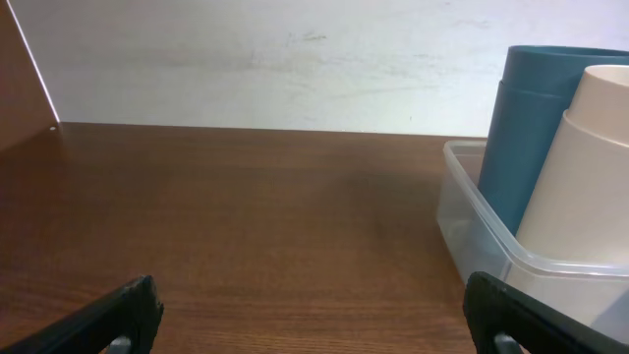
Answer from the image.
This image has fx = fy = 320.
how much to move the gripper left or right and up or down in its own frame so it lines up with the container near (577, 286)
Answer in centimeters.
18.0 to the right; 9.0 down
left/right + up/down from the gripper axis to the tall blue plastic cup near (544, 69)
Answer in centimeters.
18.0 to the right; 3.9 up
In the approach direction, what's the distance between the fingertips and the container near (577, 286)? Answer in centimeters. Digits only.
9.1
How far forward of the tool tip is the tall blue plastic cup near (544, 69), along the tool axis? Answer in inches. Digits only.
7.5
